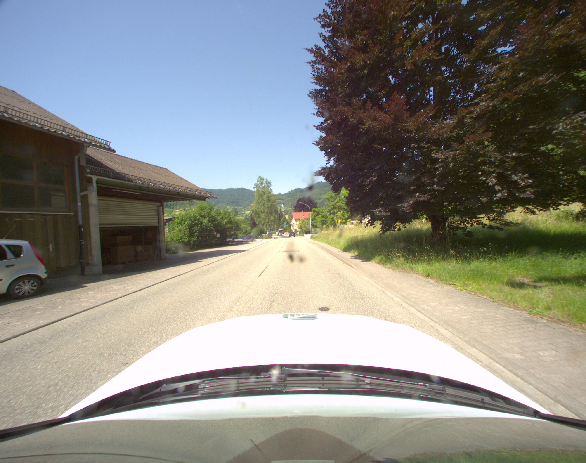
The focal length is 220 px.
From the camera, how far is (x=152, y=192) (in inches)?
498

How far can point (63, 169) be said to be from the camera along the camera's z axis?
28.4ft

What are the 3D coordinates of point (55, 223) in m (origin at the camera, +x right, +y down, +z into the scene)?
(-9.05, -0.24, 8.22)

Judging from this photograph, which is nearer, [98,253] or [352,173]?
[352,173]

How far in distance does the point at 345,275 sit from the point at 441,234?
17.6 feet

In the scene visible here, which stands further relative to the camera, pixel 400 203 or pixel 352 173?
pixel 352 173

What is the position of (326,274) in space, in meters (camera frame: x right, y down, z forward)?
(1.03, 1.54, 7.73)

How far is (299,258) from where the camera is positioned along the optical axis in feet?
40.1

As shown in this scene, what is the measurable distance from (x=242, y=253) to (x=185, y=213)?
15.7 metres

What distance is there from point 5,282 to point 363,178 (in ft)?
34.0

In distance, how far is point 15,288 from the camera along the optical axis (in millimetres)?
5595

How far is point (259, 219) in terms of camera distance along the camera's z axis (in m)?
59.5

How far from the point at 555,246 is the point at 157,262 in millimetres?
21439

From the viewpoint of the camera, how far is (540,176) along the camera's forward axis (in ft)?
20.1

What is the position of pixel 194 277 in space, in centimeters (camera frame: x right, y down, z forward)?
(-382, 176, 818)

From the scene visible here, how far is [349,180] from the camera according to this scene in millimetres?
8664

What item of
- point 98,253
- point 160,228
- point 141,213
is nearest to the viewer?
point 98,253

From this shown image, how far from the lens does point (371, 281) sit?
6615 millimetres

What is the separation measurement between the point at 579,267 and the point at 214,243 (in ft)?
106

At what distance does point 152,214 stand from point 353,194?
16468 mm

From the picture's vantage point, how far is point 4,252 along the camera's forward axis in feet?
19.2

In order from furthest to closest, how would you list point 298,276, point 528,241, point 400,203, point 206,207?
point 206,207 → point 528,241 → point 298,276 → point 400,203

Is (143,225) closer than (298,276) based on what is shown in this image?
No
